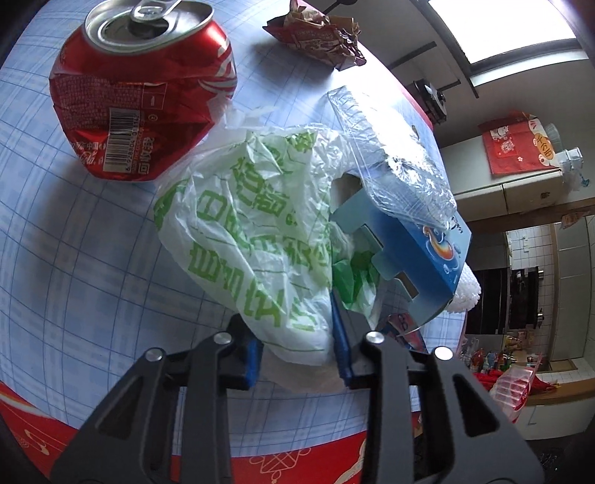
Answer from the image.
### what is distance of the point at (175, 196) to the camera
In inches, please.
3.5 in

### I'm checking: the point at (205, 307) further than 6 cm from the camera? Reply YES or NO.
YES

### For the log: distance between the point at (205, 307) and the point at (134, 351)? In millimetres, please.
54 mm

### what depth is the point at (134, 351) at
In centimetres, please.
9.5 cm

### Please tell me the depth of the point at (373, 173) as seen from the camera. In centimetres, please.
15.2 cm

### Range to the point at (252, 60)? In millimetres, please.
166 mm

